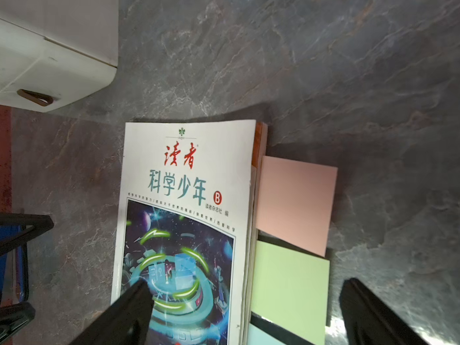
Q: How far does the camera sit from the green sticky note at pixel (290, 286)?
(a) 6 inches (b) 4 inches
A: a
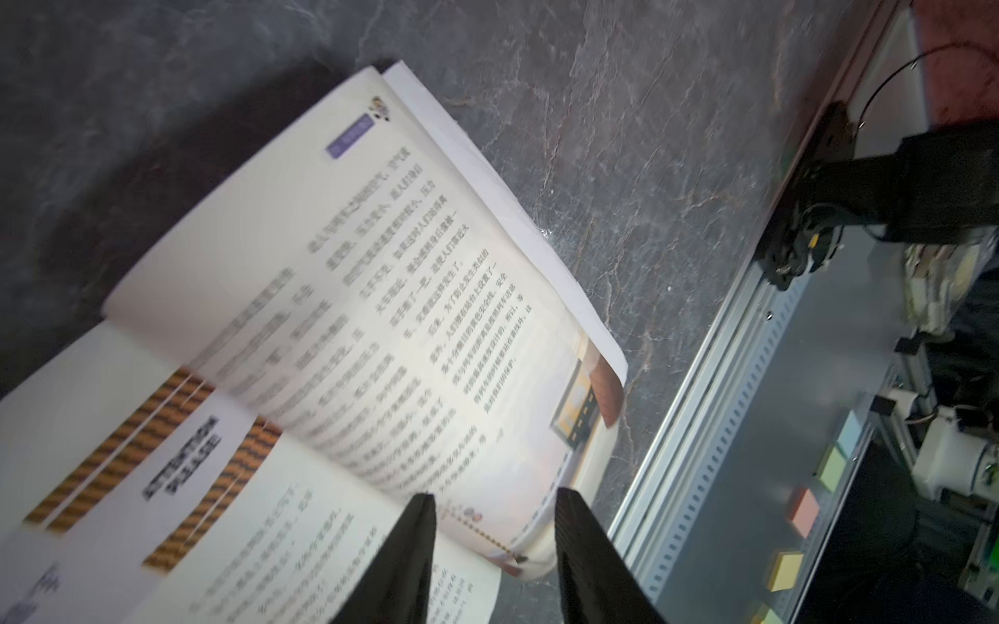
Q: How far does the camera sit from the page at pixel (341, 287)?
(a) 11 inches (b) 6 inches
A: b
